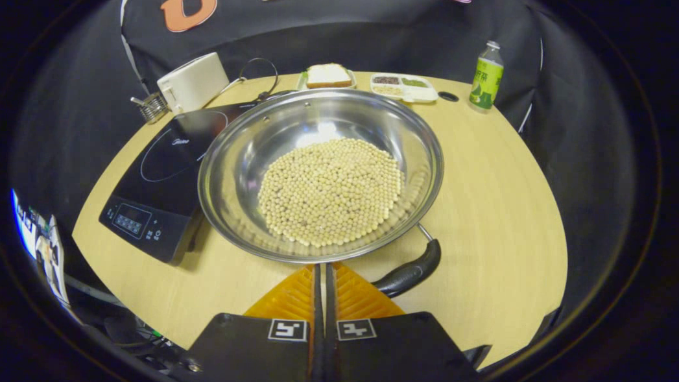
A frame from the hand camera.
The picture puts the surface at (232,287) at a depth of 195 mm.
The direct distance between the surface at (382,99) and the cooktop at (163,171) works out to 355 mm.
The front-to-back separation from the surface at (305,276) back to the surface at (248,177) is 121 mm.
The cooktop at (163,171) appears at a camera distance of 247 mm.
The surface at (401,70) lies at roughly 632 mm from the camera.
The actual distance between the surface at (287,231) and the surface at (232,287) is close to 106 mm.
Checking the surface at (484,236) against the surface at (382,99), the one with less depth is the surface at (484,236).
